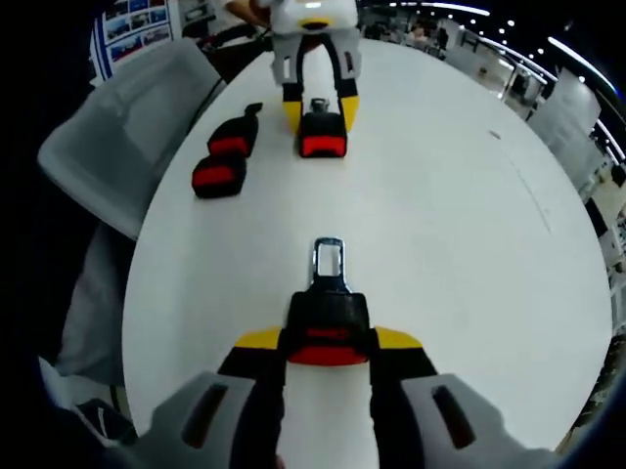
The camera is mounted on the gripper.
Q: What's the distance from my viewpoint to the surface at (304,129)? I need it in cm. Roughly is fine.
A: 19 centimeters
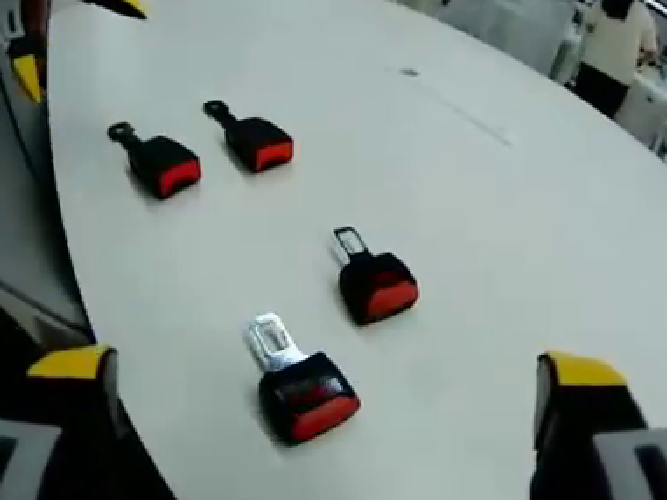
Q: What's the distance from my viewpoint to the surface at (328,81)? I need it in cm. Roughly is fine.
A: 54 centimeters
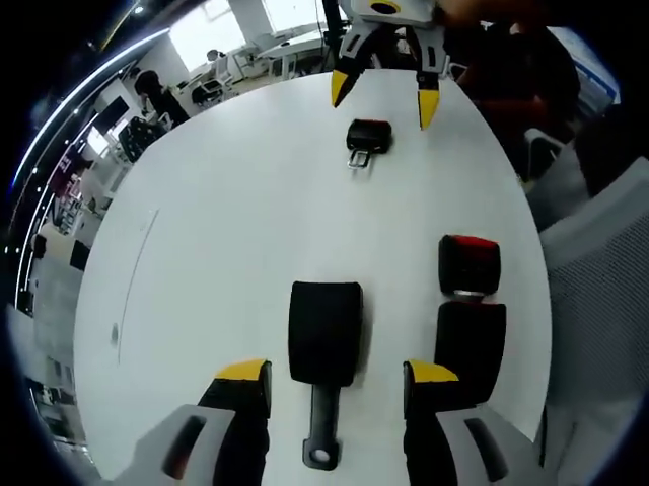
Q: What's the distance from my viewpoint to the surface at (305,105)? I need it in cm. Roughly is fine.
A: 31 centimeters
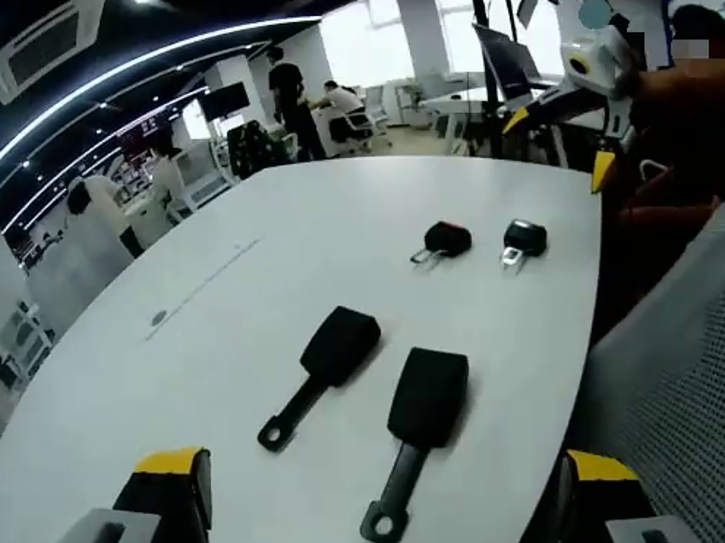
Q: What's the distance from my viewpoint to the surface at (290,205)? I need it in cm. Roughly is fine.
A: 71 centimeters
